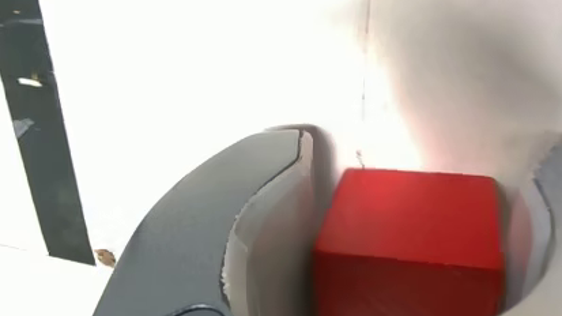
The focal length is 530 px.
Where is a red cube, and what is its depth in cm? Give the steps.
Location: (408, 258)
Opposite edges: (314, 259), (501, 252)
Span in the image = √((501 − 314)² + (259 − 252)²) = 187 px
Real span ≈ 3.9 cm
Depth = focal length × real span ÷ span in the image = 530 × 3.9 ÷ 187 = 11.1 cm
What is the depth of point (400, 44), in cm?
12.7
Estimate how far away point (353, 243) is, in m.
0.116
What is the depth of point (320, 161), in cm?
14.8
